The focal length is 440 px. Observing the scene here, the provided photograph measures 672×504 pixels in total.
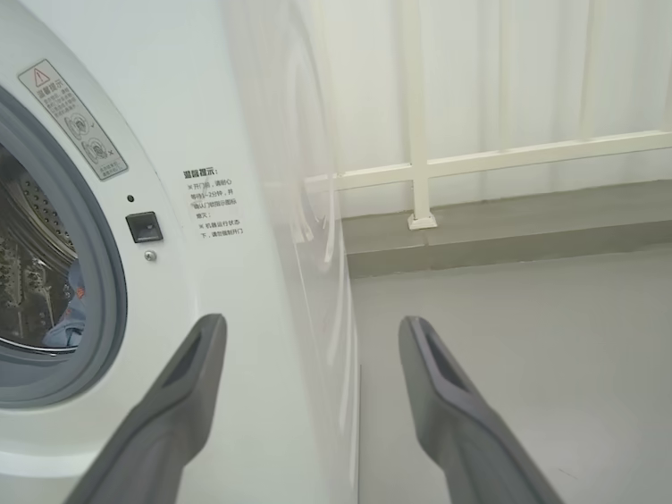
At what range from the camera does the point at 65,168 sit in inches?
10.64

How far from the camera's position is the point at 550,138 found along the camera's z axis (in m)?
0.910

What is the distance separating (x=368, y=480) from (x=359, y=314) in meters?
0.353

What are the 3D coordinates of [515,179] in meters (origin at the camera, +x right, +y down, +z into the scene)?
(0.401, -0.162, 1.008)

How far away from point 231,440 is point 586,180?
0.962 meters

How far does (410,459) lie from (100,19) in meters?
0.590

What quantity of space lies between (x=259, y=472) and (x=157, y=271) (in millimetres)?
194

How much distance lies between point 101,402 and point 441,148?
791 millimetres

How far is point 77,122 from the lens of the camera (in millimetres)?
254

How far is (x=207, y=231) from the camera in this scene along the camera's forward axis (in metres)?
0.260

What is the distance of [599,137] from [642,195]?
0.178 meters

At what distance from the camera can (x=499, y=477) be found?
6.7 centimetres

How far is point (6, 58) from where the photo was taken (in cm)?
24.0

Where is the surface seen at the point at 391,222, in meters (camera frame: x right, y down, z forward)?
(0.133, -0.070, 1.045)

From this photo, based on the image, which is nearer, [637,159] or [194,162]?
[194,162]

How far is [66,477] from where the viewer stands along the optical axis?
1.273 feet

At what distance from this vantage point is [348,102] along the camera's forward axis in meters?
0.892

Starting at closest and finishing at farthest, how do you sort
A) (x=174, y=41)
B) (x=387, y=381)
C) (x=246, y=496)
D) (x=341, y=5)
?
(x=174, y=41) → (x=246, y=496) → (x=387, y=381) → (x=341, y=5)

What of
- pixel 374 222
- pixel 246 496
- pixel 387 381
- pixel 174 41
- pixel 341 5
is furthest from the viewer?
pixel 374 222

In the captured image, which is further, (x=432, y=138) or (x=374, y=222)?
(x=374, y=222)

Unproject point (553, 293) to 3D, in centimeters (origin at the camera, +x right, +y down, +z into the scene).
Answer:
(40.4, 7.8, 83.9)

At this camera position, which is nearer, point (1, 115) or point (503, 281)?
point (1, 115)

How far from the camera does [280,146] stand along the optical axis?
273 millimetres
